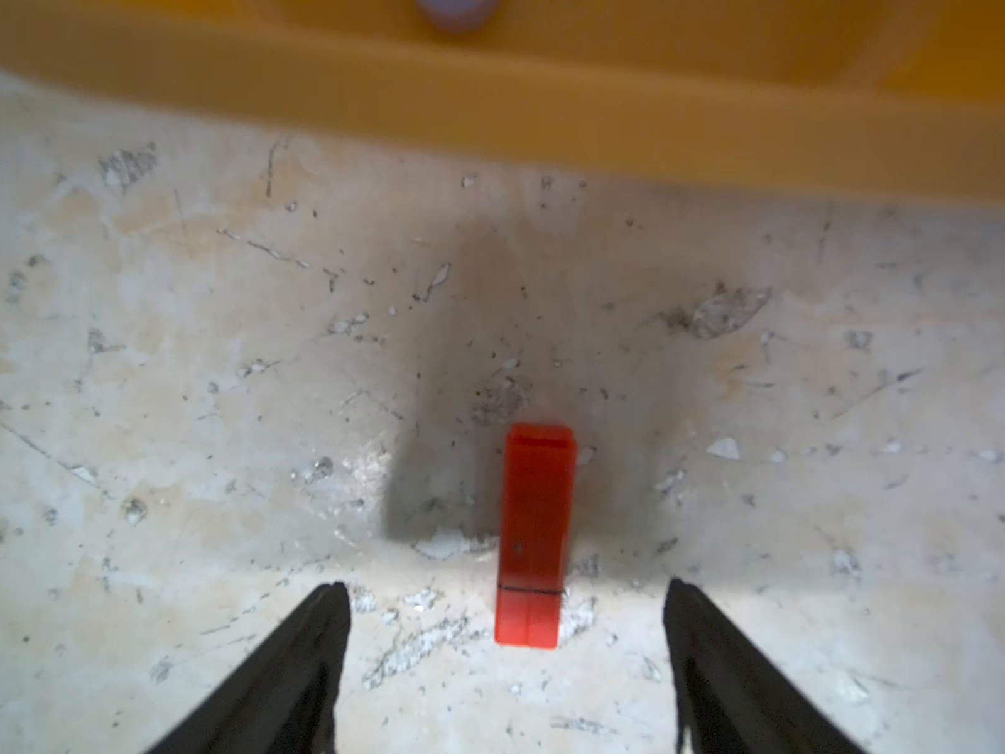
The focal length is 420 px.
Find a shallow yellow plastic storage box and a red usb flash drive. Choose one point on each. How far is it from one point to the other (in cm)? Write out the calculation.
Shallow yellow plastic storage box: at (899, 127), depth ≈ 8.6 cm
Red usb flash drive: at (539, 453), depth ≈ 9.8 cm
Difference in the image plane ≈ 9.7 cm
Depth difference = 9.8 - 8.6 = 1.2 cm
Straight-line distance = sqrt(difference in the image plane^2 + depth difference^2) = sqrt(9.7^2 + 1.2^2) = 9.8 cm
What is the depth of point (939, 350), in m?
0.096
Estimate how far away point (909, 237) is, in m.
0.092
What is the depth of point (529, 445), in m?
0.098
